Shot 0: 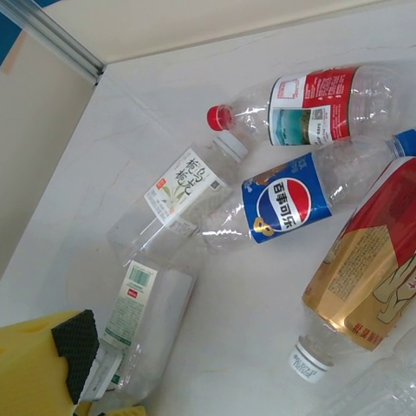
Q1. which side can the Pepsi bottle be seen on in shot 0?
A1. right

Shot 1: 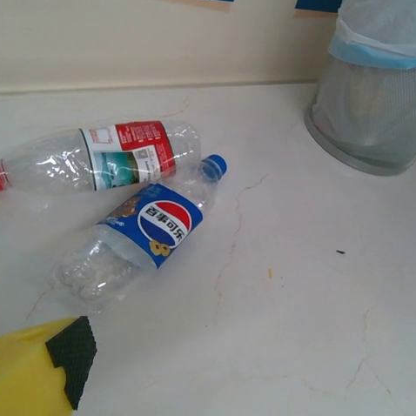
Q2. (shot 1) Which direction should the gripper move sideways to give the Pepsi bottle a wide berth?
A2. right

